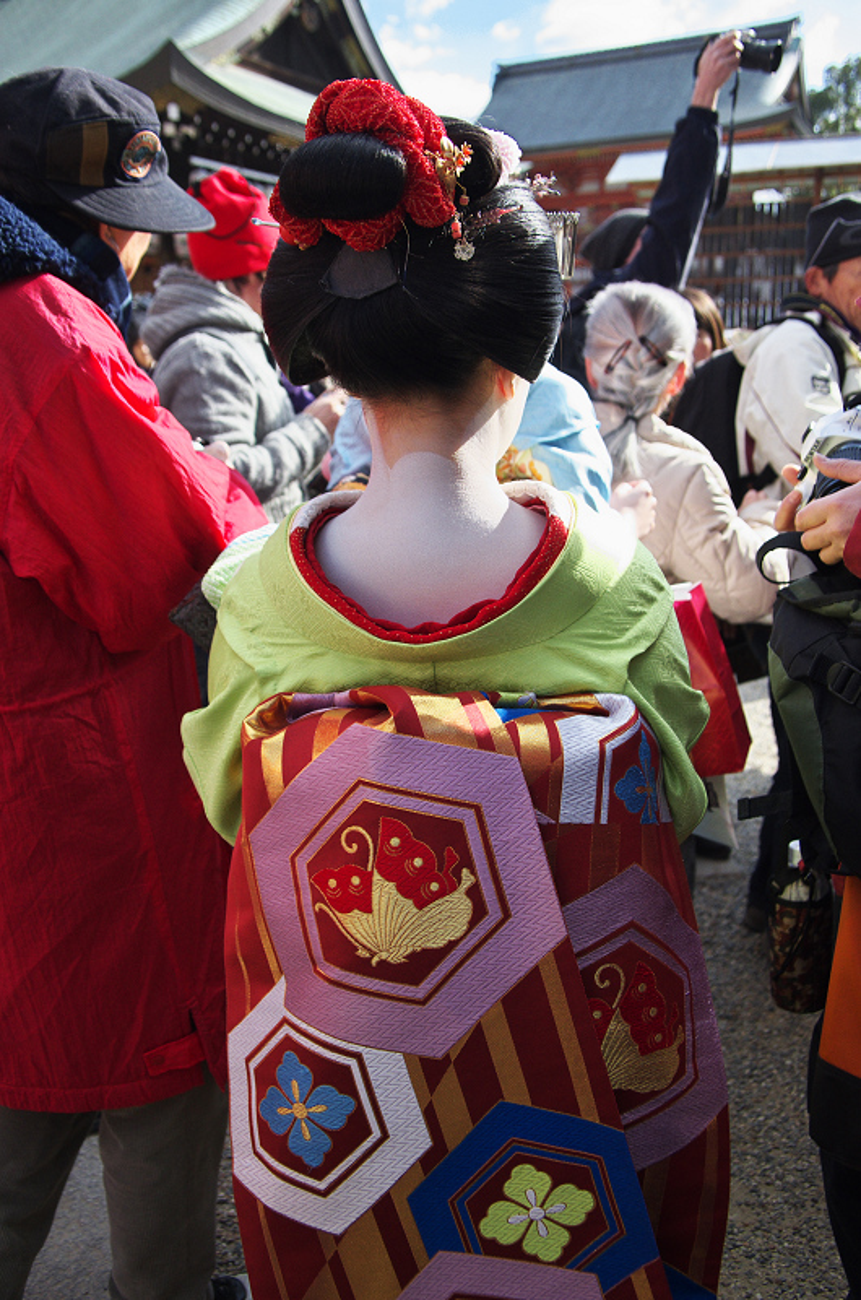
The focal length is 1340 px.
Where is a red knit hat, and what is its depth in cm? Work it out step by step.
Location: (231, 228)
Opposite edges: (229, 168), (233, 278)
Size in pixels = sqrt((233 - 229)^2 + (278 - 168)^2) = 110 px
True size: about 23.9 cm
Distance from the camera = focal length * true size / size in pixels = 1340 * 23.9 / 110 = 291.1 cm
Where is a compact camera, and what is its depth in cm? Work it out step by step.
Location: (751, 52)
Opposite edges: (699, 52), (782, 54)
Size in pixels = sqrt((782 - 699)^2 + (54 - 52)^2) = 83 px
True size: about 19.8 cm
Distance from the camera = focal length * true size / size in pixels = 1340 * 19.8 / 83 = 319.7 cm
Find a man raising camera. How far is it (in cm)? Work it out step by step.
Location: (666, 210)
Opposite edges: (569, 372), (741, 38)
Size in pixels = sqrt((741 - 569)^2 + (372 - 38)^2) = 376 px
True size: about 86.1 cm
Distance from the camera = focal length * true size / size in pixels = 1340 * 86.1 / 376 = 306.8 cm
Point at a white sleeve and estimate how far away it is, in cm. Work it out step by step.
Location: (783, 395)
Opposite edges: (754, 472), (811, 325)
Size in pixels = sqrt((811 - 754)^2 + (472 - 325)^2) = 158 px
True size: about 33.7 cm
Distance from the camera = focal length * true size / size in pixels = 1340 * 33.7 / 158 = 285.8 cm
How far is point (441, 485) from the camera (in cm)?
156.9
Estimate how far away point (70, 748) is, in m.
1.821
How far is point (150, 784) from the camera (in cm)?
185.3
